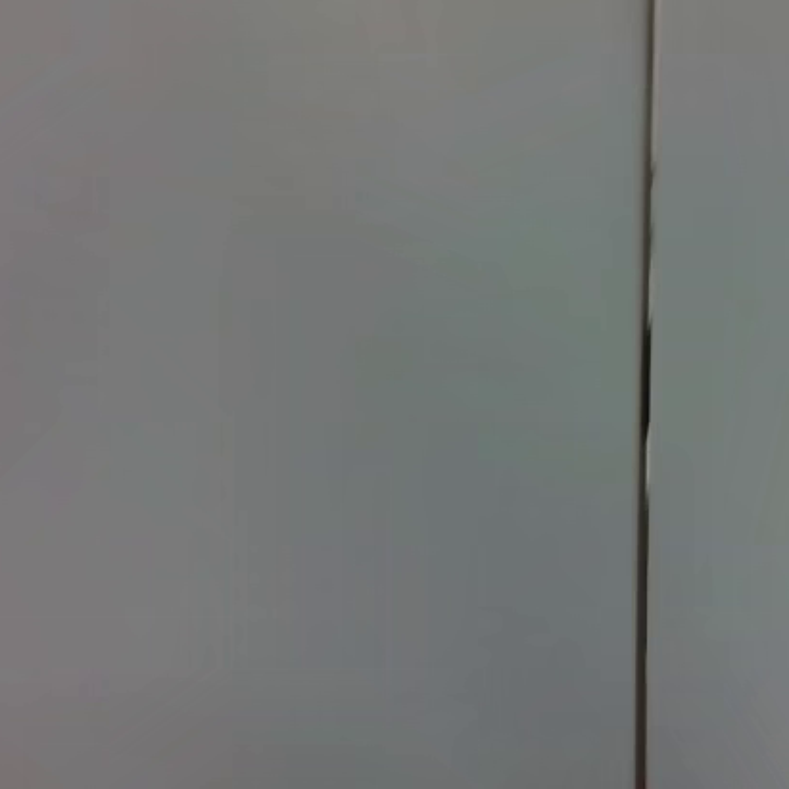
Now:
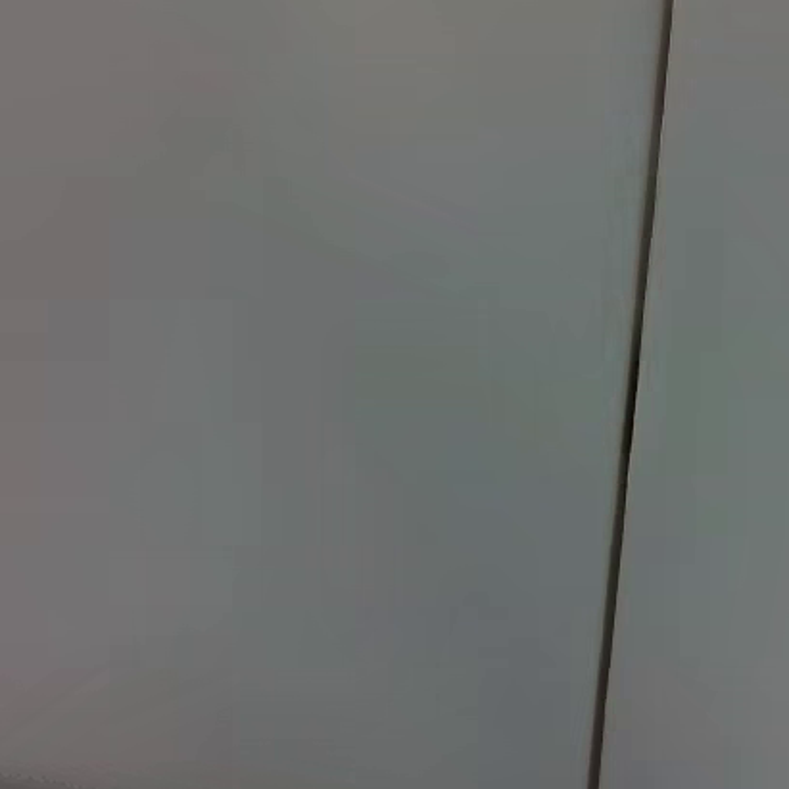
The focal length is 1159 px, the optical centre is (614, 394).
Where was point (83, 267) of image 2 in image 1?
[96, 271]
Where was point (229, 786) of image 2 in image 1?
[289, 769]
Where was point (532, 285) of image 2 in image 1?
[547, 252]
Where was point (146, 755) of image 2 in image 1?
[205, 747]
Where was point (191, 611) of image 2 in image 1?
[236, 602]
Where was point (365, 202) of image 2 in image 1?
[373, 183]
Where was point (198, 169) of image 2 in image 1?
[203, 164]
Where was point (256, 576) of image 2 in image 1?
[298, 563]
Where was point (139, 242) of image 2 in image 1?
[150, 242]
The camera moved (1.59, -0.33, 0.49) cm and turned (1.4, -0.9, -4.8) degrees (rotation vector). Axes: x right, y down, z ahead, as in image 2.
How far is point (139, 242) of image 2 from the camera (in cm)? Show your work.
Same point in image 1: (150, 242)
Lens distortion: small
Without the rotation = (150, 242) rotated by (-1.4, 0.9, 4.8) degrees = (185, 234)
Parallax in x = 185 - 139 = 46 px
Pixels from centre = 185 - 614 = -429 px
Depth = (focal length × move right - pixels from centre × move ahead) / parallax = (1159 × 1.59 - (-429) × 0.49) / 46 = (1842.81 - (-210.21)) / 46 = 2053.02 / 46 = 44.6 cm
